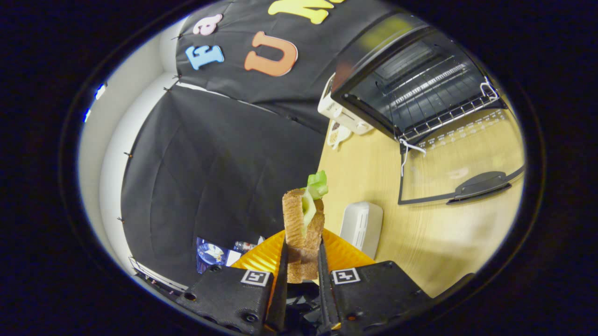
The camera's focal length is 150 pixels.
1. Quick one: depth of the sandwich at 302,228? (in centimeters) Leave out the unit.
10.9
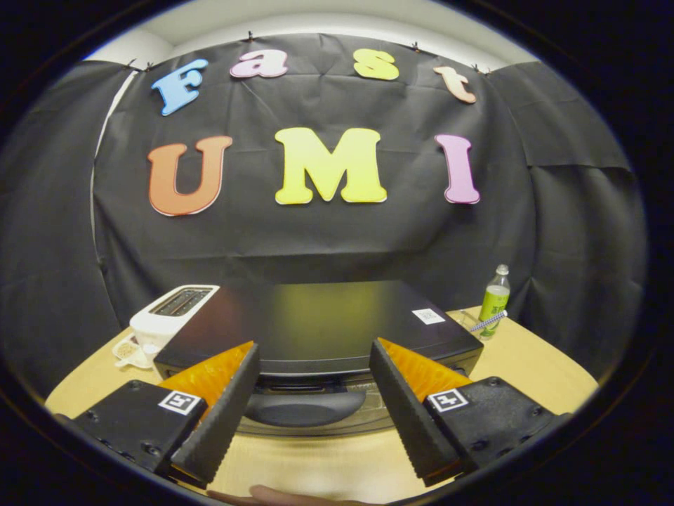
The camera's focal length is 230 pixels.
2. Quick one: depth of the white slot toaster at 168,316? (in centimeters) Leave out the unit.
27.6
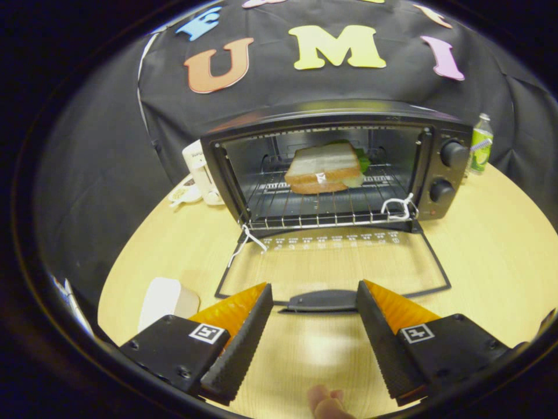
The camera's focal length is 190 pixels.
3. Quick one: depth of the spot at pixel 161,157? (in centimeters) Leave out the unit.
77.3
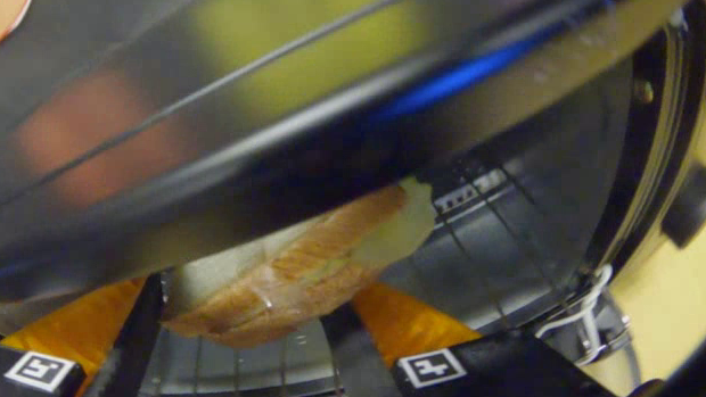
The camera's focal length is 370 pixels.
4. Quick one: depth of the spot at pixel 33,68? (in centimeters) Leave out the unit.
39.8
